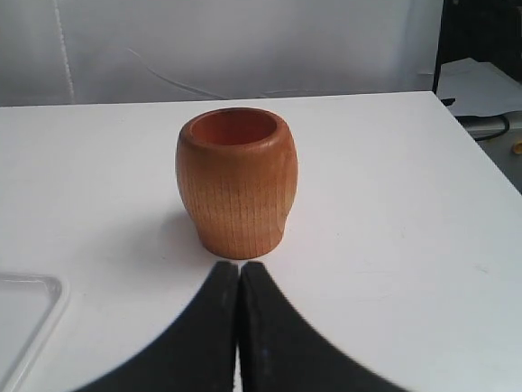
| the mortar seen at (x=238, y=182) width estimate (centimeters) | 9.9 |
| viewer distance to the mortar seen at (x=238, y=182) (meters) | 0.341 |
